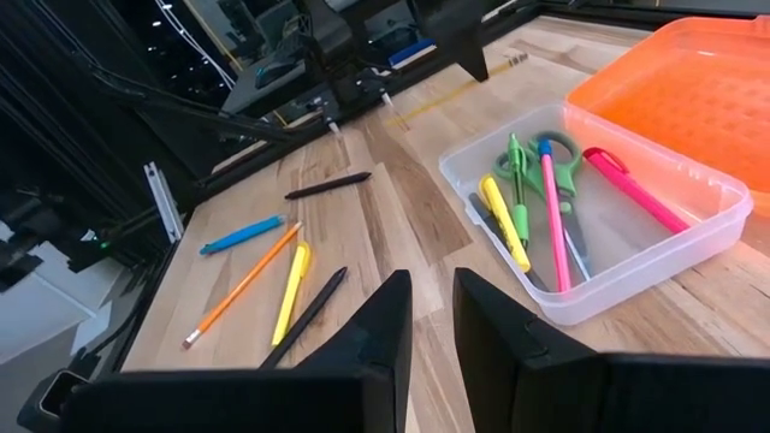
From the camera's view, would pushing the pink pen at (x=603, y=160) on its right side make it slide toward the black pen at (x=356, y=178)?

yes

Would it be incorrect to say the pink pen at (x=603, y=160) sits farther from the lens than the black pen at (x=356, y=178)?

yes

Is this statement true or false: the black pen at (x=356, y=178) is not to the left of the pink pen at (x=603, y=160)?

false

